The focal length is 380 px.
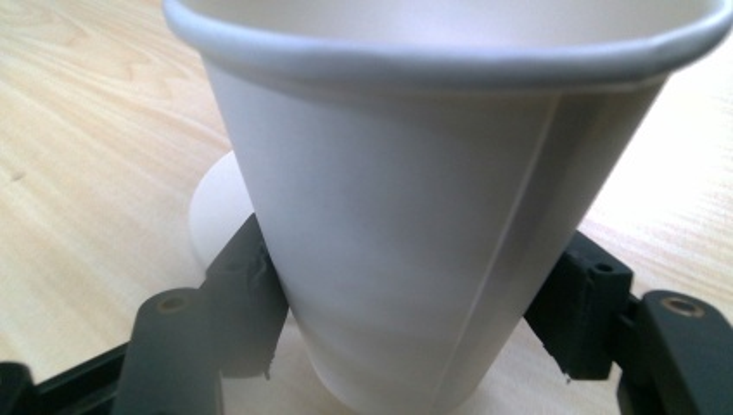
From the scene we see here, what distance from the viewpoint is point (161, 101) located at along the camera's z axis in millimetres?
238

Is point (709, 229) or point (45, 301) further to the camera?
point (709, 229)

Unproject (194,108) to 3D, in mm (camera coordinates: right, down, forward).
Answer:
(-107, -62, 233)

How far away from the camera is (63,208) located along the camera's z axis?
17.5cm

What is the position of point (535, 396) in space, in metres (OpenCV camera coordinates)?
(0.057, 0.064, 0.126)

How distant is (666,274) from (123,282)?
22.4cm

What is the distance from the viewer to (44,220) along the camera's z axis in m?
0.169

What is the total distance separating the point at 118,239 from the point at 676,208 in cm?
26.1

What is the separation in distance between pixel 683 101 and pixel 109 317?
1.129 ft

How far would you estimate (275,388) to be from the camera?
12.6 cm

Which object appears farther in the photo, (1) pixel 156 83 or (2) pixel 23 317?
(1) pixel 156 83

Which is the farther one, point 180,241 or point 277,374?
point 180,241

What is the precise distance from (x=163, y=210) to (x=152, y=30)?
21.6 cm

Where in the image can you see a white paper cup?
(433, 234)

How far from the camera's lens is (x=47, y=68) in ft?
0.859

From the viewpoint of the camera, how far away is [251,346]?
7.5cm

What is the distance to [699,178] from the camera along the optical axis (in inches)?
7.68

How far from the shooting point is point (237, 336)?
0.237 feet
